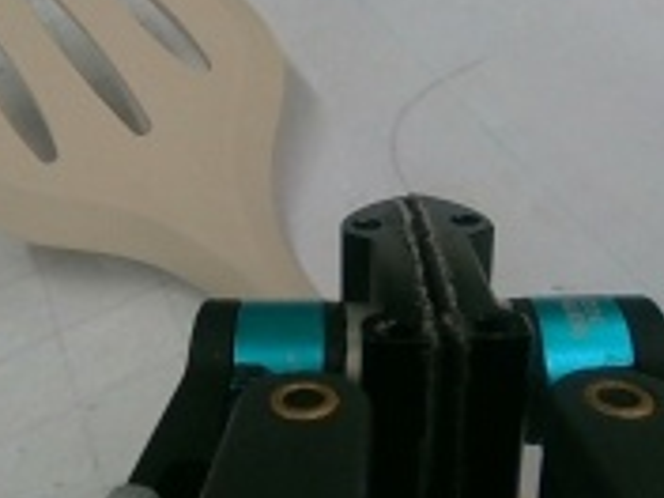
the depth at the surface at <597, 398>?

6.6 cm or so.

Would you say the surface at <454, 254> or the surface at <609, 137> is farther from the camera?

Probably the surface at <609, 137>.

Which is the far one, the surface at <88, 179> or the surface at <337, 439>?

Looks like the surface at <88, 179>.

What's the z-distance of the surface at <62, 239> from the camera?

Estimated at 16.6 cm.

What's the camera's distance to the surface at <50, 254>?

Roughly 18.4 cm from the viewpoint.

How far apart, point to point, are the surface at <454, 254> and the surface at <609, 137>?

Straight line: 10.8 cm.

